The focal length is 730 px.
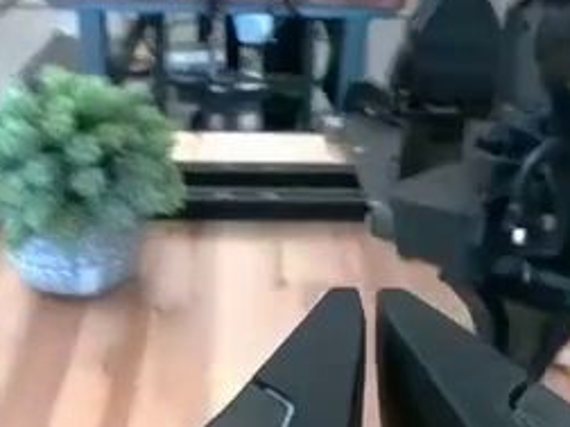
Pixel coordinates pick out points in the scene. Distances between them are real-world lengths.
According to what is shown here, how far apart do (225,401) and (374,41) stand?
1367mm

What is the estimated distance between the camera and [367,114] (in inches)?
29.98

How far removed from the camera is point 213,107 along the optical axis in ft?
9.372

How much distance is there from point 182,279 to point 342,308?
1.500 ft

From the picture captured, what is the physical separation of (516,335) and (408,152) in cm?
28.7

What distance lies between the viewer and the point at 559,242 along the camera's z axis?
1.100 ft

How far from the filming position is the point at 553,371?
1.519 ft

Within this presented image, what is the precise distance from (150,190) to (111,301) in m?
0.091

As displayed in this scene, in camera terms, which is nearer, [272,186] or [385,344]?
[385,344]

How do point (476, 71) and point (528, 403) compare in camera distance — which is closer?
point (528, 403)

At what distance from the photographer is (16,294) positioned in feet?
1.717

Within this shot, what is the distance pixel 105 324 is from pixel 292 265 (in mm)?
148

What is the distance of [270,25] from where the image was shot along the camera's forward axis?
1648 mm

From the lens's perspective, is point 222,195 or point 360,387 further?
point 222,195

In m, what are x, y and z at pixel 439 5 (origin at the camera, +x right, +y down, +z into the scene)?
(0.120, -0.161, 0.560)

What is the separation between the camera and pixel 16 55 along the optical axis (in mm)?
3928

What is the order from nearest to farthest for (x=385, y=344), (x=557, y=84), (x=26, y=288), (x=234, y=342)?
(x=385, y=344)
(x=557, y=84)
(x=234, y=342)
(x=26, y=288)

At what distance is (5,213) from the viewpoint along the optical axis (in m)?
0.462

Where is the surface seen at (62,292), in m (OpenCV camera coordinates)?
(-0.152, 0.054, 0.510)

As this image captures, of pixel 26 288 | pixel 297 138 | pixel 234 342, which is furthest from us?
pixel 297 138

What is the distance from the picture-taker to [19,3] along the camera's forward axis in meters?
4.737

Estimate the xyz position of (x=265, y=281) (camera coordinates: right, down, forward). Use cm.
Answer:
(-1.4, 5.0, 54.5)

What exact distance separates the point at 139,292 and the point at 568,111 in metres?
0.333
